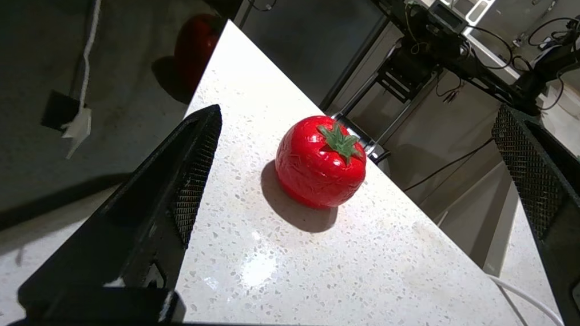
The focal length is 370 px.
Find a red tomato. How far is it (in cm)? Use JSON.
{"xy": [320, 162], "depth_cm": 28.3}
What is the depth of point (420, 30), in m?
1.054
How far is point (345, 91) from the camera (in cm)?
158.7
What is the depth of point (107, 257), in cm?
6.5
